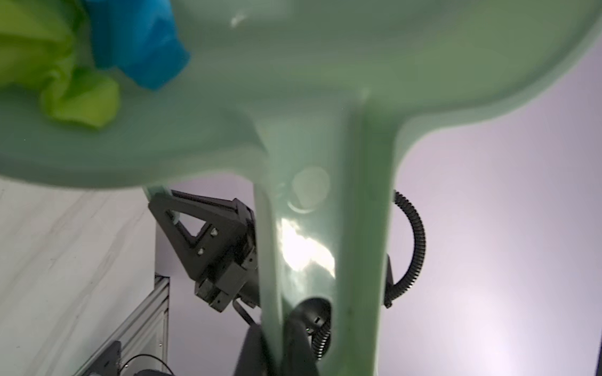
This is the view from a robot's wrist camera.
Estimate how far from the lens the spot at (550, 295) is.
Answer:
about 80.2 centimetres
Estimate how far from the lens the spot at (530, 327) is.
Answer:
about 81.9 centimetres
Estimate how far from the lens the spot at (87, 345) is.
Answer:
about 58.2 centimetres
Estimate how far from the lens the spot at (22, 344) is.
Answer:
about 44.3 centimetres
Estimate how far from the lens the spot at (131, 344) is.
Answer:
about 72.5 centimetres
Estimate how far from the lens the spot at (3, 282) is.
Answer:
about 40.1 centimetres
